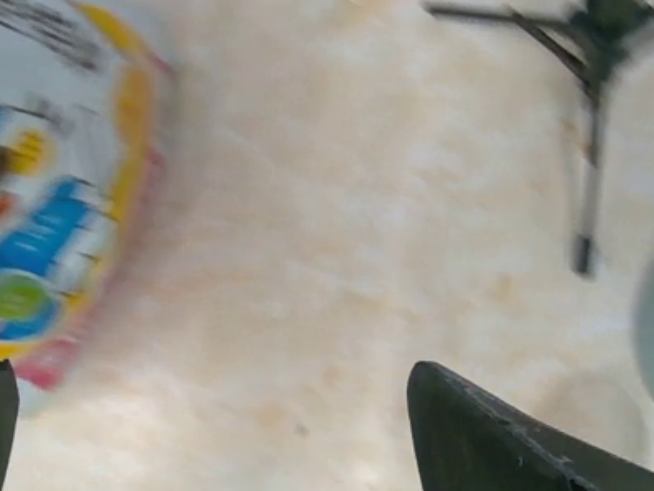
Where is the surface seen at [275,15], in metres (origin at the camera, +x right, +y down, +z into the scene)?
(-0.037, -0.157, 0.495)

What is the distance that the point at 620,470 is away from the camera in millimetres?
95

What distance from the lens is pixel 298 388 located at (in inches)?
17.46

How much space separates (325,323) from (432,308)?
0.214 ft

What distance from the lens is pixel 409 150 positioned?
18.01 inches

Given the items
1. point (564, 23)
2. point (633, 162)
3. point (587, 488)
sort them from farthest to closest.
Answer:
point (633, 162) > point (564, 23) > point (587, 488)

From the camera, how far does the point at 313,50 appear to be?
484 mm

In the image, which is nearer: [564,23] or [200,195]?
[564,23]

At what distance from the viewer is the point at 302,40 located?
19.19 inches

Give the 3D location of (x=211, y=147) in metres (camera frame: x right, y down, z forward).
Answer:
(-0.080, -0.067, 0.487)

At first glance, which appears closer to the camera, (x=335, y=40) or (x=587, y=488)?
(x=587, y=488)

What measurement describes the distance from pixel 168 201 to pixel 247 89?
94 mm

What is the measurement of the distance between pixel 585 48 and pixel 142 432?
0.343 metres

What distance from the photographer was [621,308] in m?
0.416

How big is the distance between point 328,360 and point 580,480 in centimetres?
35.7

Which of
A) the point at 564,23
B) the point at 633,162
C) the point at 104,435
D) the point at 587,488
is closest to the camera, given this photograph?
the point at 587,488

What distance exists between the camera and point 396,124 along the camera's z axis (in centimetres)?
46.3

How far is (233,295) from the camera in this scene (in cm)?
46.3

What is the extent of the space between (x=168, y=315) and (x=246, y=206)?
0.090 metres

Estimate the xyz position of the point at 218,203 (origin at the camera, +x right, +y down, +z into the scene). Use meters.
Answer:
(-0.074, -0.028, 0.478)

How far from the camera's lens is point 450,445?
125mm

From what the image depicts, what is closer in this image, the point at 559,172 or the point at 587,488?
the point at 587,488

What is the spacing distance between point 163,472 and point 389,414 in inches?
5.98
